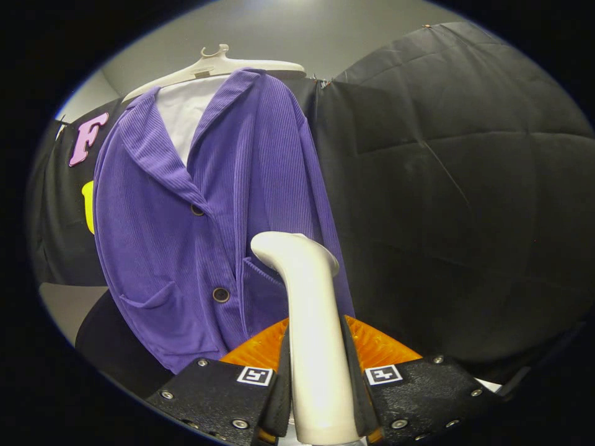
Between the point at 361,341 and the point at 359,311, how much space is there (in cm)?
86.8

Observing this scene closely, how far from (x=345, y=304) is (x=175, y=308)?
261 mm

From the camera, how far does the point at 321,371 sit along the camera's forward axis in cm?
7.2

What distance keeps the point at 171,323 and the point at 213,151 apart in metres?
0.281

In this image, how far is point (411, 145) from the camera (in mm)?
491

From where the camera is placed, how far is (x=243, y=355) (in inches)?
3.18

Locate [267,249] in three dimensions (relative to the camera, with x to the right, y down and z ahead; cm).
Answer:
(-2.7, 2.7, 17.4)

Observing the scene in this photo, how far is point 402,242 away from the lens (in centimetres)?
58.0

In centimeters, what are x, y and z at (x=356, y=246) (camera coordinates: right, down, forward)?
(24.2, 11.3, 81.1)

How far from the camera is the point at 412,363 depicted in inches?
2.16

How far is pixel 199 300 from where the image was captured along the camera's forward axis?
0.227 m

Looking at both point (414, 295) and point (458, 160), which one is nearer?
point (458, 160)

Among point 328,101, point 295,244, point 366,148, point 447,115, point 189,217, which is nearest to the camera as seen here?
point 295,244

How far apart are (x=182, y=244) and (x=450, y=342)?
2.468 ft

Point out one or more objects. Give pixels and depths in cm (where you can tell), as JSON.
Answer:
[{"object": "white shirt", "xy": [183, 111], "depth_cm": 22.6}, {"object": "white hanger", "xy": [214, 67]}, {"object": "purple ribbed jacket", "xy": [214, 217], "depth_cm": 22.4}, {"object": "garment steamer", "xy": [310, 322], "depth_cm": 10.4}]

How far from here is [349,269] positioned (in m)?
0.868

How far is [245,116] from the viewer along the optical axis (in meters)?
0.236

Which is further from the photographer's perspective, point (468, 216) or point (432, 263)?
point (432, 263)
